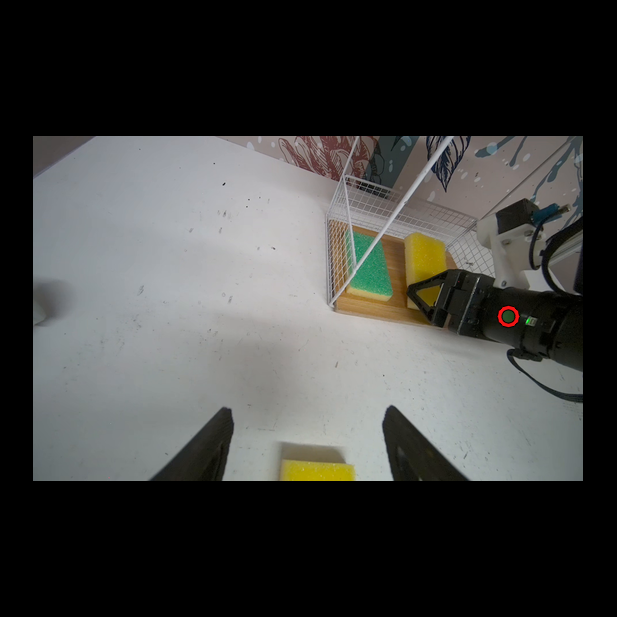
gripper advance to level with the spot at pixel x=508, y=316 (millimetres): 103
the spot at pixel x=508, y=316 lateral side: right
